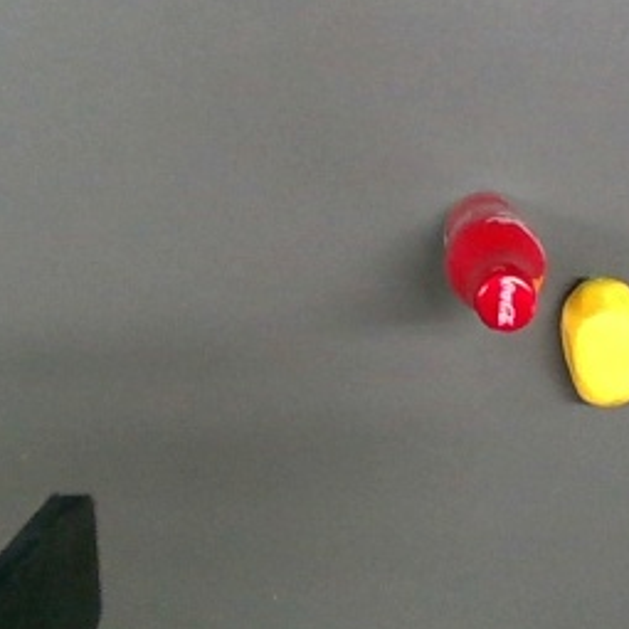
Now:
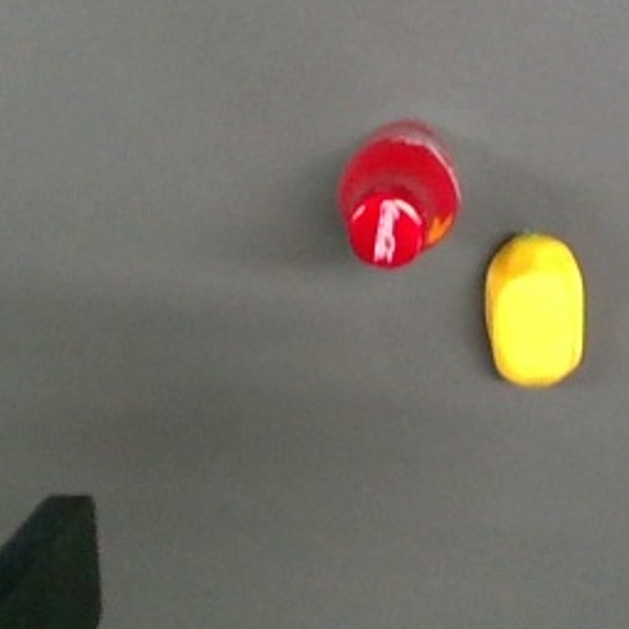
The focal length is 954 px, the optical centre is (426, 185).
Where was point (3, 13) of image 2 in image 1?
[130, 138]
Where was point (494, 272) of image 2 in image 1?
[568, 313]
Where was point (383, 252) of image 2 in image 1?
[505, 319]
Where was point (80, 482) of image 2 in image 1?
[229, 529]
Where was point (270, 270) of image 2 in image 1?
[376, 330]
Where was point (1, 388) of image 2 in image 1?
[154, 456]
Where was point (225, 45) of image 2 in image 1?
[321, 145]
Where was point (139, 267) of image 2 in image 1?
[264, 340]
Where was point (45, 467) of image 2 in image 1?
[198, 519]
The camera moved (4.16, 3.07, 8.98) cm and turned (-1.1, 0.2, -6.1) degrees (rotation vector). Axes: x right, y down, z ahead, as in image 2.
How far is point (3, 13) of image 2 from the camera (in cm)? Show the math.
In image 1: (130, 138)
Lens distortion: small
Corrected for the turn = (130, 138) rotated by (1.1, -0.2, 6.1) degrees = (134, 88)
Parallax in x = 134 - 3 = 131 px
Pixels from centre = 134 - 426 = -292 px
Depth = (focal length * move right - pixels from centre * move ahead) / parallax = (954 * 4.16 - (-292) * 8.98) / 131 = (3968.64 - (-2622.16)) / 131 = 6590.8 / 131 = 50.3 cm
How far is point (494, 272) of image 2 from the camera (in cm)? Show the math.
In image 1: (568, 313)
Lens distortion: small
Corrected for the turn = (568, 313) rotated by (1.1, -0.2, 6.1) degrees = (551, 309)
Parallax in x = 551 - 494 = 57 px
Pixels from centre = 551 - 426 = 125 px
Depth = (focal length * move right - pixels from centre * move ahead) / parallax = (954 * 4.16 - 125 * 8.98) / 57 = (3968.64 - 1122.5) / 57 = 2846.14 / 57 = 49.9 cm
